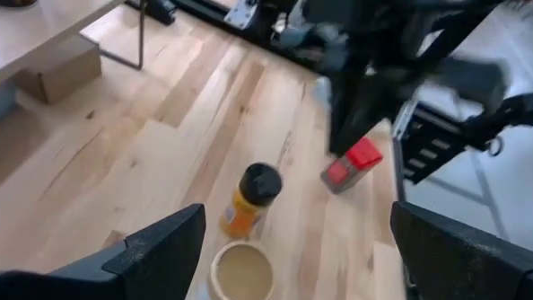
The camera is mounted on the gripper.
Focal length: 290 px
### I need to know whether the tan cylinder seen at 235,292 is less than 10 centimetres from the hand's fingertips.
No

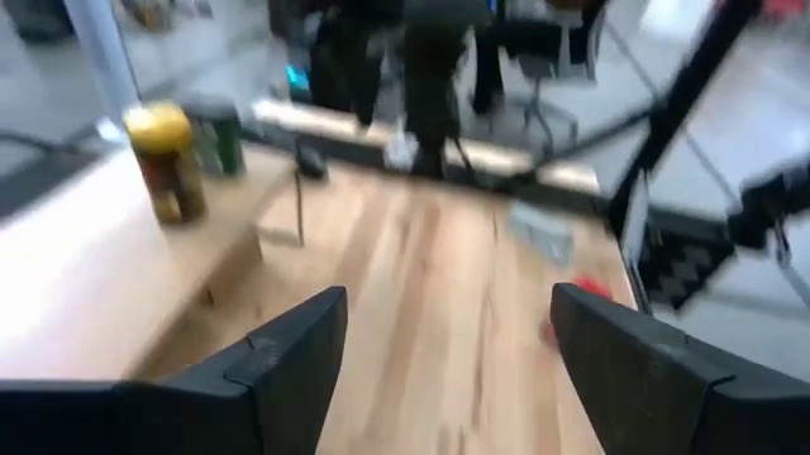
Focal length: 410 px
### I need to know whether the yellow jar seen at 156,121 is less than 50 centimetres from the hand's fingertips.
Yes

